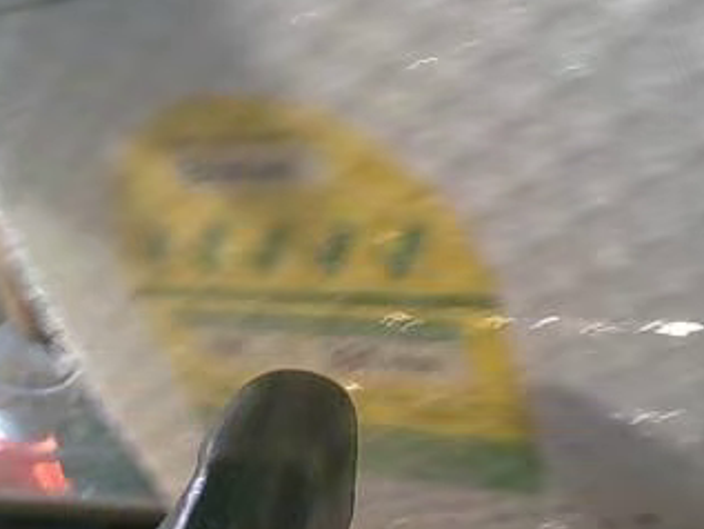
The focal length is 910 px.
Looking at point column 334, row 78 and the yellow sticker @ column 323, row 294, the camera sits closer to point column 334, row 78.
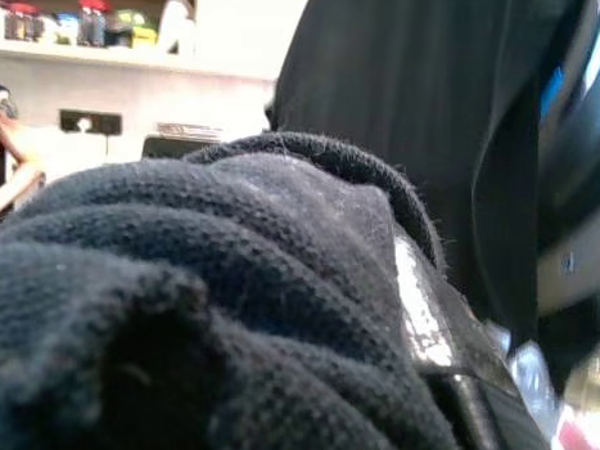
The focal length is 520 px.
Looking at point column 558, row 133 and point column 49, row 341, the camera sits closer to point column 49, row 341.
